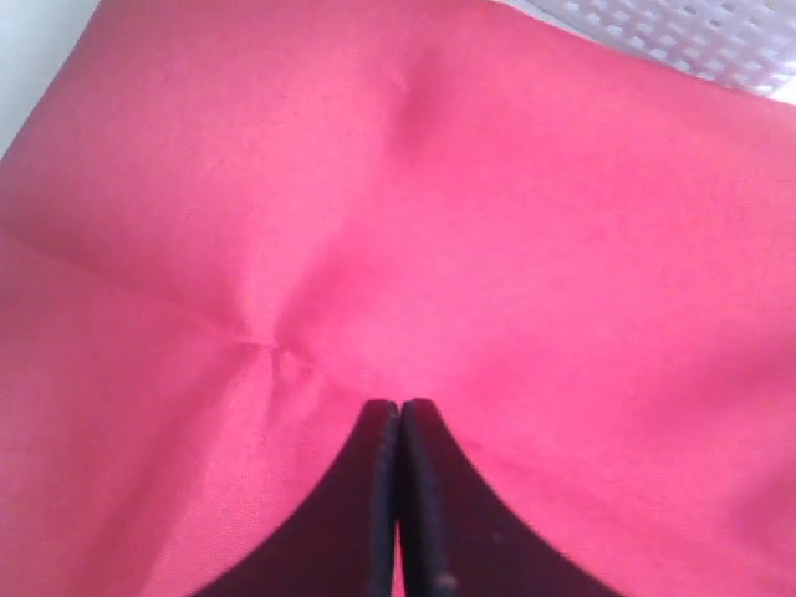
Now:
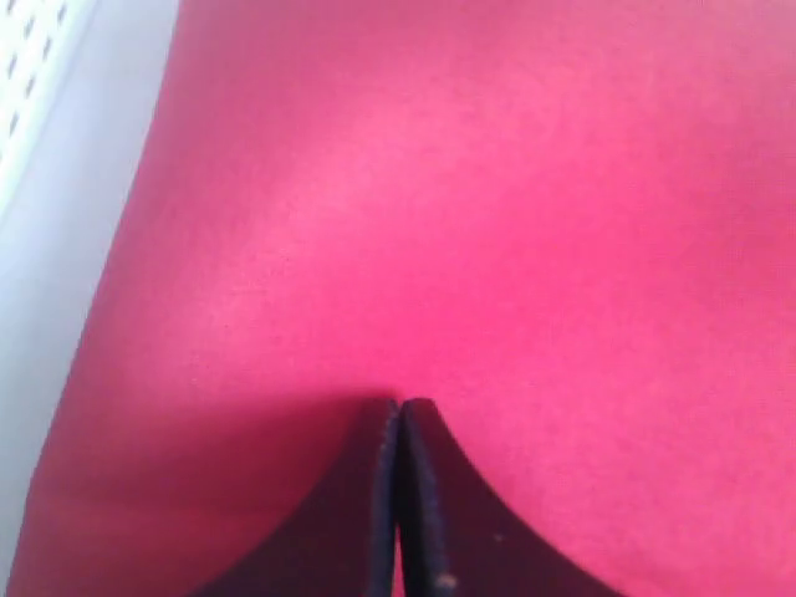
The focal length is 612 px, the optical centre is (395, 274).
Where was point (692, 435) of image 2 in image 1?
out of view
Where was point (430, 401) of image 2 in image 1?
moved
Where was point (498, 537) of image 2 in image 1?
on the gripper
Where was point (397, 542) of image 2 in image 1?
on the gripper
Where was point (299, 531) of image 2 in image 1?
on the gripper
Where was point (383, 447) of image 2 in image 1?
on the gripper
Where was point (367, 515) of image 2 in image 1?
on the gripper
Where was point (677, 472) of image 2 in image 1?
out of view
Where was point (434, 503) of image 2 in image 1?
on the gripper
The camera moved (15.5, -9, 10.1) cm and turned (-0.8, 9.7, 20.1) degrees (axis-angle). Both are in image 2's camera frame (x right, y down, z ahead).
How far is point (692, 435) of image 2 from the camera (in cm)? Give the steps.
Match in image 1: out of view, so can't triangulate
Depth by eye ≈ 12.5 cm
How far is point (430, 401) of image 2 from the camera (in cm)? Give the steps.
Match in image 1: it moved, so can't triangulate
Depth by eye ≈ 11.8 cm
